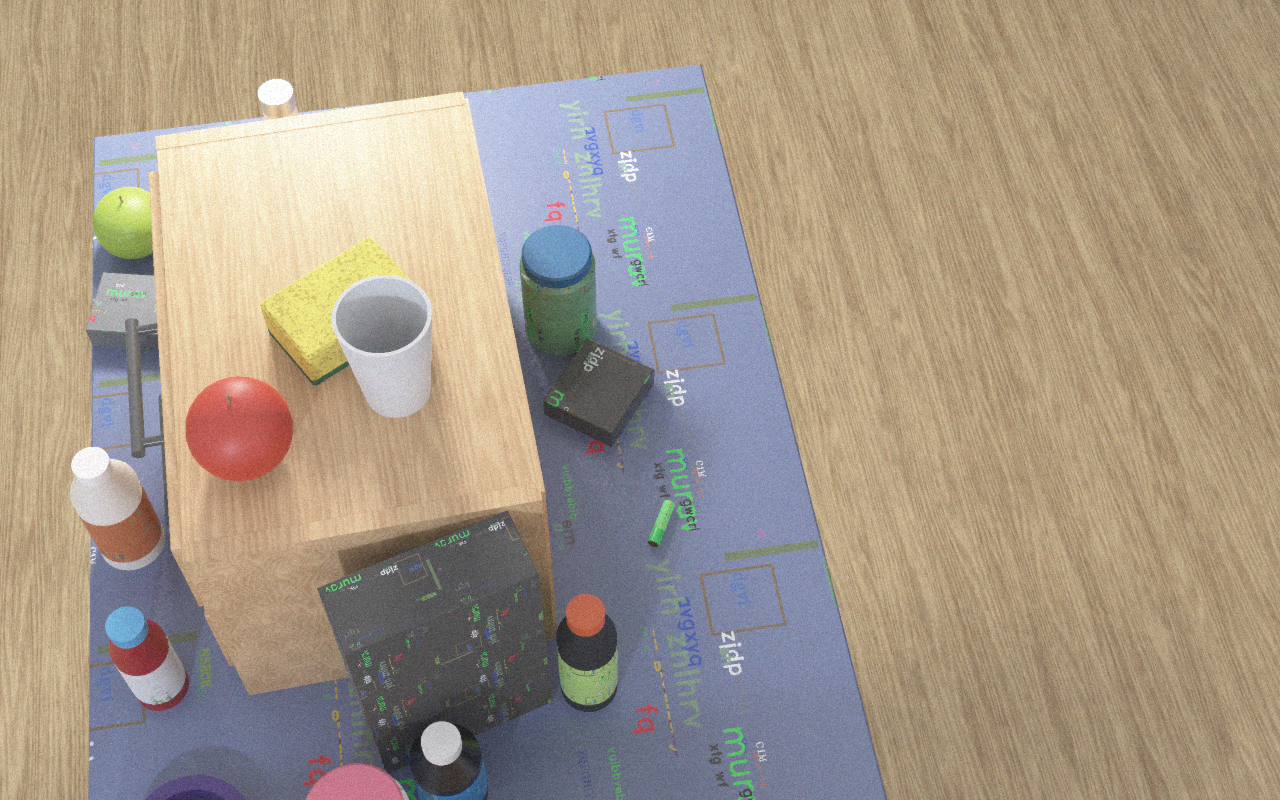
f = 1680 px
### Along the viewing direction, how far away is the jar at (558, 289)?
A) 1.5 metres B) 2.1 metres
A)

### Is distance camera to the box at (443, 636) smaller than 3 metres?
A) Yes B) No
A)

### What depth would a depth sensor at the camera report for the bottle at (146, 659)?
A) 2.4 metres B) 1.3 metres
B)

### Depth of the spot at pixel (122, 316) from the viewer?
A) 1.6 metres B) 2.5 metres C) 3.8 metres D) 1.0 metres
A)

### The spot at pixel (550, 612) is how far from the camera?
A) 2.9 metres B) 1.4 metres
B)

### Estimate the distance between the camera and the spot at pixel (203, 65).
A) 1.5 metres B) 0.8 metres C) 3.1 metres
C)

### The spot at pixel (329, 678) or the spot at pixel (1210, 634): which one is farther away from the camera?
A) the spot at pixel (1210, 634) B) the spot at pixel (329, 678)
A)

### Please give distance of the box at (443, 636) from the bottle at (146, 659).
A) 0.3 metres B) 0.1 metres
A)

